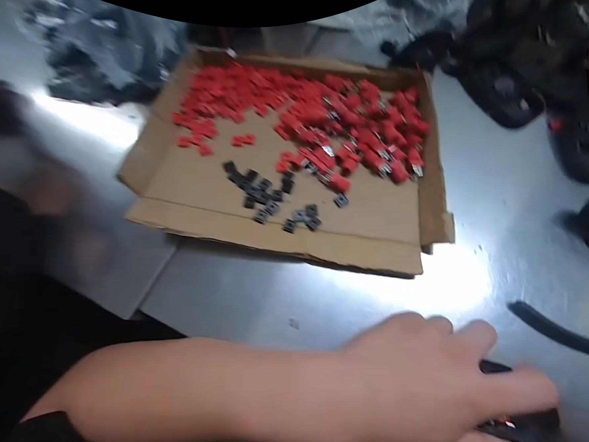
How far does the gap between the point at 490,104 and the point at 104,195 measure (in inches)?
24.81

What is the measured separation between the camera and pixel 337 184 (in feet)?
0.963

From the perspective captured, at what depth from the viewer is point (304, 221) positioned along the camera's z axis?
0.286 meters

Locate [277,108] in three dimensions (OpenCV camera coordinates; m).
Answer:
(-0.023, -0.149, 0.349)

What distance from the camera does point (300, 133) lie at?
0.319 m

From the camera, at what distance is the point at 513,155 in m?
0.358

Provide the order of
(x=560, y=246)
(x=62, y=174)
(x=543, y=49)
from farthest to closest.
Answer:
(x=62, y=174), (x=543, y=49), (x=560, y=246)

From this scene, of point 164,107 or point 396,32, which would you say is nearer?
point 164,107

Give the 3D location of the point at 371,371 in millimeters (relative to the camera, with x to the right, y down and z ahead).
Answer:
(53, 103, 181)

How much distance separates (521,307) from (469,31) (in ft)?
1.166

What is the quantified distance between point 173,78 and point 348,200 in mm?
281

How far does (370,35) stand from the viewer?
0.402m

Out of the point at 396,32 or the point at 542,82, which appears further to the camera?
the point at 396,32

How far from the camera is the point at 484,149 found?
38.5 cm

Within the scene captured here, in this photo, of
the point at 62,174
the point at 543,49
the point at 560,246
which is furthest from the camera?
the point at 62,174

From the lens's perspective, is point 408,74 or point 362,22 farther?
point 362,22

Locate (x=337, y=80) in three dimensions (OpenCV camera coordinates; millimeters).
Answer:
(56, -181, 341)

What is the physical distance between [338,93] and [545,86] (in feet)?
0.876

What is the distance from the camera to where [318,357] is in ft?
0.640

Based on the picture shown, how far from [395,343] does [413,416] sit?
0.137 ft

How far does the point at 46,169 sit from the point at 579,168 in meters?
0.699

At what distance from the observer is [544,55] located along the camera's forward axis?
1.160ft

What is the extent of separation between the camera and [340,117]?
0.317 metres
